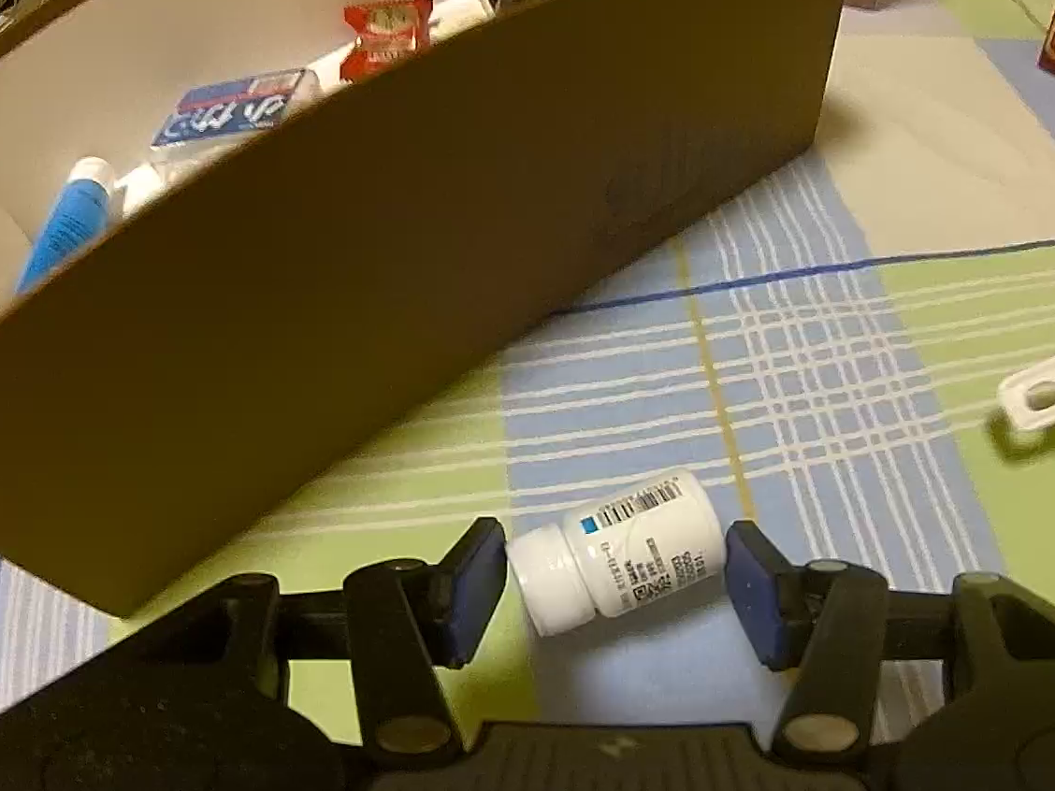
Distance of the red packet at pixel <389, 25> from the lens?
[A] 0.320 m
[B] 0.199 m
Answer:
A
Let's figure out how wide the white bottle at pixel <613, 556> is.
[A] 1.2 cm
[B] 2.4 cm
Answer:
B
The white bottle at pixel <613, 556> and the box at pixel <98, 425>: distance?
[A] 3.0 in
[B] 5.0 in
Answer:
B
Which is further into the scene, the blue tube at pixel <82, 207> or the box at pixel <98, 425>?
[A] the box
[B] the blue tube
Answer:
B
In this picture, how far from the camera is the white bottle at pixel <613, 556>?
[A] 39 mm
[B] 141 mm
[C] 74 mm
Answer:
B
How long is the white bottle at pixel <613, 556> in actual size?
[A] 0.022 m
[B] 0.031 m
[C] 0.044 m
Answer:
C
